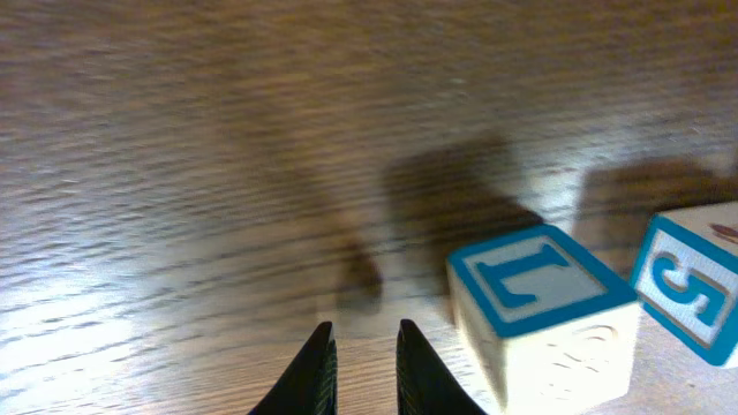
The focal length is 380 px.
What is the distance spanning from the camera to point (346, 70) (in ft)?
0.244

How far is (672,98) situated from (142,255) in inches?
5.14

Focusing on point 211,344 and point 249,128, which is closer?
point 249,128

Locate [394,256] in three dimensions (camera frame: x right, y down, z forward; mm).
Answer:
(6, 12, 96)

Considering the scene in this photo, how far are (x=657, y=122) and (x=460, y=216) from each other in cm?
5.4

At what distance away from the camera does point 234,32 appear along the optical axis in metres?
0.068

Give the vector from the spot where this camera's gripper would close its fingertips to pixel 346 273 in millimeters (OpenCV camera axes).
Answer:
(-5, -17, 1)

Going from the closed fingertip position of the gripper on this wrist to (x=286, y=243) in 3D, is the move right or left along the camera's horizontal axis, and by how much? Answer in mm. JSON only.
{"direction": "left", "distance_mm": 19}

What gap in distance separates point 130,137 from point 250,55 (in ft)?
0.095

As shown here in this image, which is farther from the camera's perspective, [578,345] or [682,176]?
[682,176]

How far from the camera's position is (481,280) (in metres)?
0.086

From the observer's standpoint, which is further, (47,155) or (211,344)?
(211,344)

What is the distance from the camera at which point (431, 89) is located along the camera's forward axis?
79 mm

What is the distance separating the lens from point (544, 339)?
7.4cm

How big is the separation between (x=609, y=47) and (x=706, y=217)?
0.188 feet

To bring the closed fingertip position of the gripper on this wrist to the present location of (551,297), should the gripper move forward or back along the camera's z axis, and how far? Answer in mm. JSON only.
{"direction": "back", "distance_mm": 17}

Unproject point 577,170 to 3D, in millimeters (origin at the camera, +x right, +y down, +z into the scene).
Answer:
(52, -10, 94)

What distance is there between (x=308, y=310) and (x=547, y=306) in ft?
0.190

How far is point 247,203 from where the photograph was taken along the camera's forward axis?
0.274ft

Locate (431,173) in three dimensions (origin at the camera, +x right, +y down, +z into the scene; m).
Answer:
(0.014, -0.008, 0.088)

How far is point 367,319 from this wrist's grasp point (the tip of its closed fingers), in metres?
0.009

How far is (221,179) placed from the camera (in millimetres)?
80

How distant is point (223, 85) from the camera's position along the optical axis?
0.235 ft

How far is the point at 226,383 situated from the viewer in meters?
0.106

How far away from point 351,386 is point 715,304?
0.322 ft
